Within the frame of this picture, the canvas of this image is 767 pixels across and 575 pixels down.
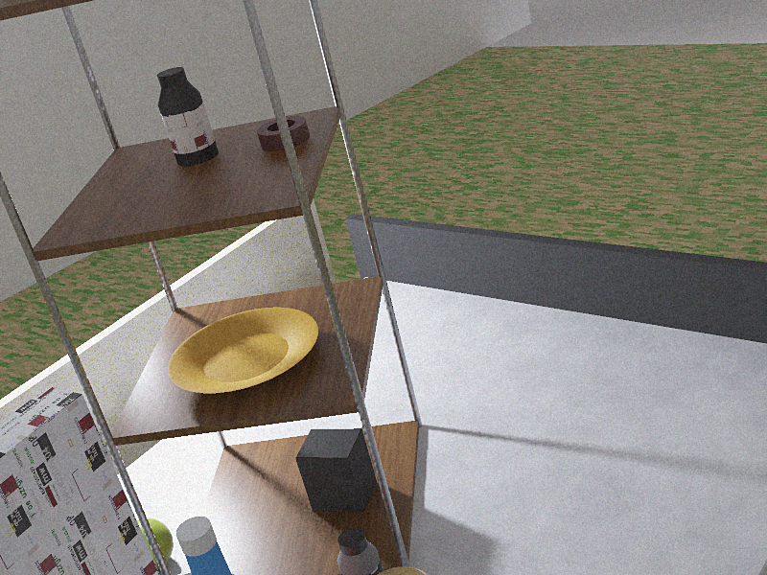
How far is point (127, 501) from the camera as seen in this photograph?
1155 mm

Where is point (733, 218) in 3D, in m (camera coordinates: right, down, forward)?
(1.171, -0.229, 3.432)

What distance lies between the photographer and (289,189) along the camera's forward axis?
39.74 inches

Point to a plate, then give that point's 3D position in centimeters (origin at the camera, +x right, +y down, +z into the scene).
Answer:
[243, 350], at (-16.7, 7.4, 121.8)

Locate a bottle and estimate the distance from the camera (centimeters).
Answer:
[358,554], 111.0 centimeters

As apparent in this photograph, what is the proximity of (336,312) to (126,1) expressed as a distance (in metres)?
3.641

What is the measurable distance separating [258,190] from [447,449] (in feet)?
1.672

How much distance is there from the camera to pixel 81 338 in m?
3.719

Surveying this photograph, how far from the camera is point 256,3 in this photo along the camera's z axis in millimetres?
4731

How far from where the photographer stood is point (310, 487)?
1.280 m

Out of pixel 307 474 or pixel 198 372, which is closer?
pixel 198 372

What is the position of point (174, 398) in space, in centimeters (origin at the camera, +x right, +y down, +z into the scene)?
(-23.6, 12.5, 116.4)

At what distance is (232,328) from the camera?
4.125ft

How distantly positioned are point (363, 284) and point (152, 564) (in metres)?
0.423

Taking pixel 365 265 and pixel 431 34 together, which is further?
pixel 431 34

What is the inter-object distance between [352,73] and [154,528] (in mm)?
4184

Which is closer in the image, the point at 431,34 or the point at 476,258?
the point at 476,258

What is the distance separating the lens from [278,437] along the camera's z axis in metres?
1.480

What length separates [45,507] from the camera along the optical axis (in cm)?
106.3
